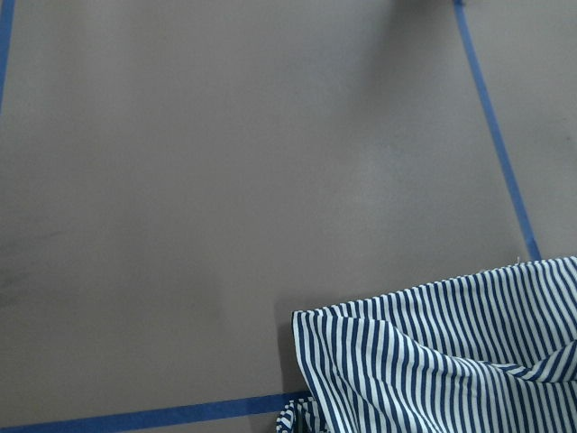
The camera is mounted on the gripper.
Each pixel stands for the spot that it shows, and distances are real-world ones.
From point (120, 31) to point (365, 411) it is 33.9 centimeters.
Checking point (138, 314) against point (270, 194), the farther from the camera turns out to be point (270, 194).
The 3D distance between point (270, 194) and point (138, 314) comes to 12.3 centimeters.
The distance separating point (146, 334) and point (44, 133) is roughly 16.2 centimeters.
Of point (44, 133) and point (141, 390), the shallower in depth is point (141, 390).
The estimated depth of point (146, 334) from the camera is 26.7 centimeters.
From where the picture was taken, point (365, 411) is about 26.3 centimeters away.
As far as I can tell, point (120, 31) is 34.0 centimeters from the camera.
